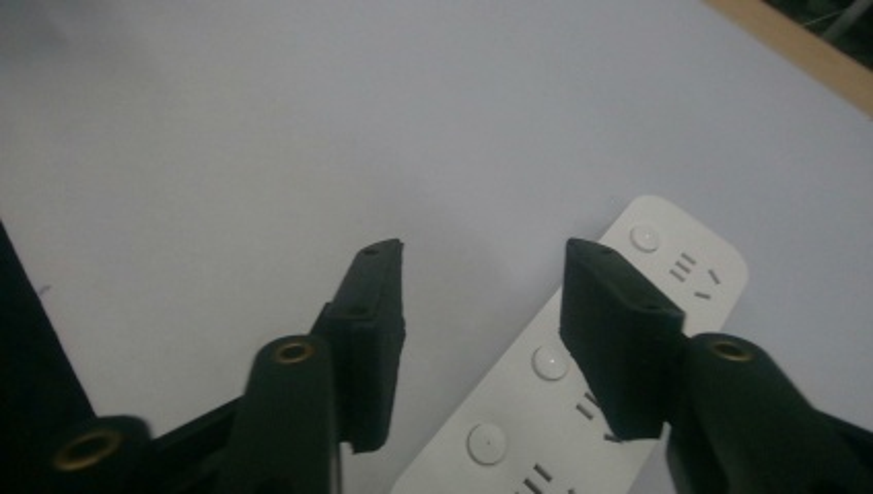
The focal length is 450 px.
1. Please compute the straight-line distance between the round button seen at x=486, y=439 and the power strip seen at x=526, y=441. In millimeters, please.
15 millimeters
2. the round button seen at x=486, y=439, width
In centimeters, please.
1.4 centimeters
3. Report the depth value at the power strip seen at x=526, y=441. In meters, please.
0.169 meters
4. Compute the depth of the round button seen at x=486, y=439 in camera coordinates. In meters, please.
0.167 meters
